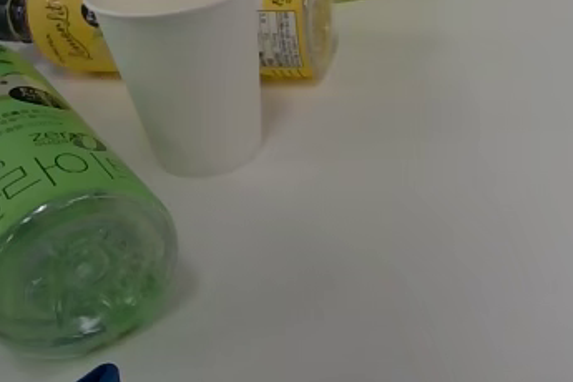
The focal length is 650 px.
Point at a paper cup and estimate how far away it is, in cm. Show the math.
Pixel: (186, 47)
Edges: (116, 66), (257, 63)
Span in the image = √((257 − 116)² + (66 − 63)²) = 141 px
True span ≈ 5.8 cm
Depth = focal length × true span / span in the image = 650 × 5.8 / 141 = 26.7 cm
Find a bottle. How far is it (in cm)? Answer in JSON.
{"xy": [53, 236], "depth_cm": 18.8}
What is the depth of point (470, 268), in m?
0.243
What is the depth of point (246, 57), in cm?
27.6
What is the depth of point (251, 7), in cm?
26.6
